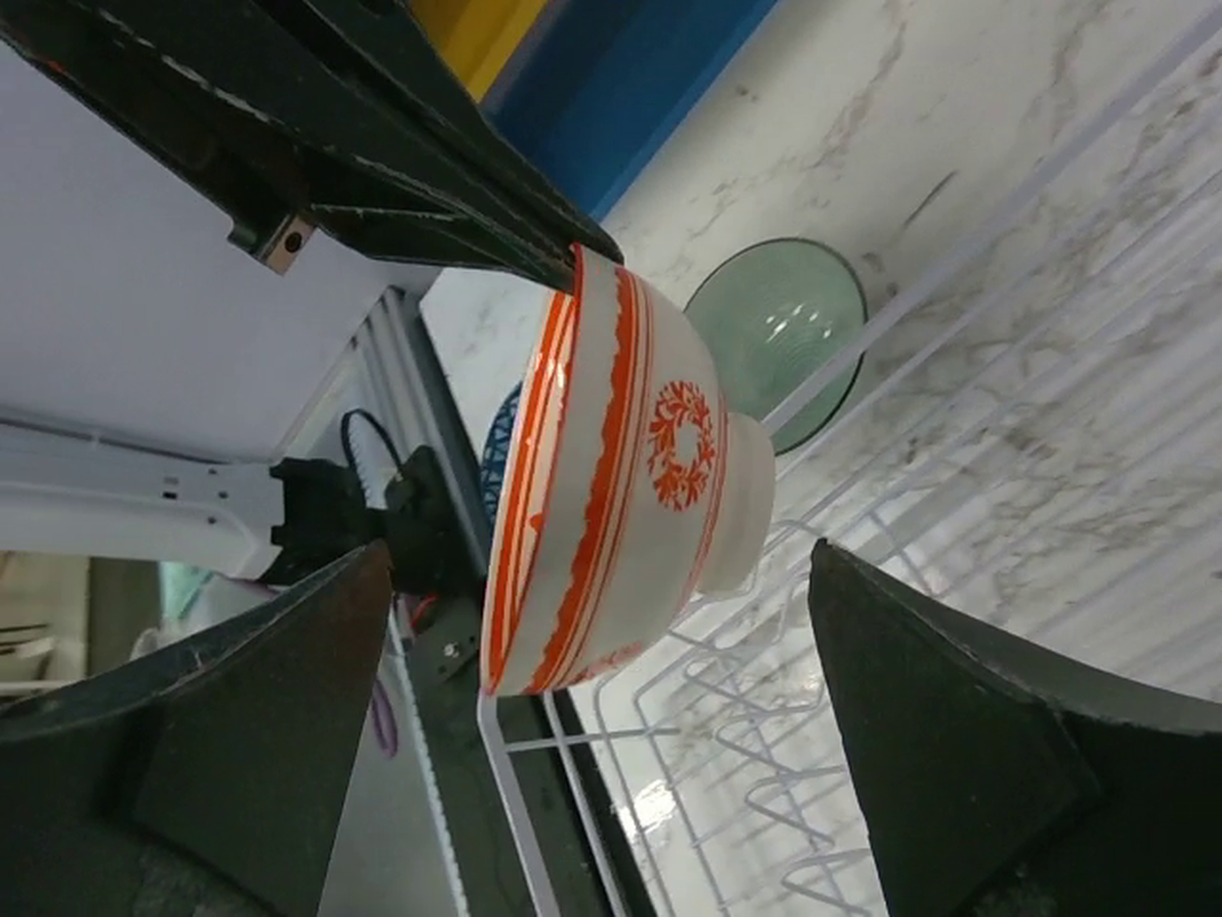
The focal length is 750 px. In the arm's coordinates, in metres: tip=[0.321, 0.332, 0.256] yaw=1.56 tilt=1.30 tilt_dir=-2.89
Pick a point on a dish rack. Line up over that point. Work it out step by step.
Dish rack: at (1020, 459)
Going straight down, the gripper lands at: (598, 564)
Error right in the image ≈ 0.027 m
Error up in the image ≈ 0.077 m
Image right, in the arm's axes = (cos(yaw), sin(yaw)) = (cos(1.56), sin(1.56)) = (0.011, 1.000)
Image up, in the arm's axes = (-sin(yaw), cos(yaw)) = (-1.000, 0.011)
Move = error right · image right + error up · image up = 0.027 · (0.011, 1.000) + 0.077 · (-1.000, 0.011) = (-0.077, 0.028) m
Target = tip + move = (0.321, 0.332) + (-0.077, 0.028) = (0.244, 0.360) m
Distance to move = √((-0.077)² + 0.028²) = 0.082 m
Already lined up (within 0.02 m)? 0.082 ≥ 0.02, so no
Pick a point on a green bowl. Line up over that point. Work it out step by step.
Green bowl: at (778, 310)
Going straight down, the gripper lands at: (598, 564)
Error right in the image ≈ -0.070 m (as if seen from straight overhead; perspective puts the point's pixel right of the landing spot)
Error up in the image ≈ 0.179 m
Image right, in the arm's axes = (cos(yaw), sin(yaw)) = (cos(1.56), sin(1.56)) = (0.011, 1.000)
Image up, in the arm's axes = (-sin(yaw), cos(yaw)) = (-1.000, 0.011)
Move = error right · image right + error up · image up = -0.070 · (0.011, 1.000) + 0.179 · (-1.000, 0.011) = (-0.180, -0.068) m
Target = tip + move = (0.321, 0.332) + (-0.180, -0.068) = (0.141, 0.264) m
Distance to move = √((-0.180)² + (-0.068)²) = 0.192 m
Already lined up (within 0.02 m)? 0.192 ≥ 0.02, so no
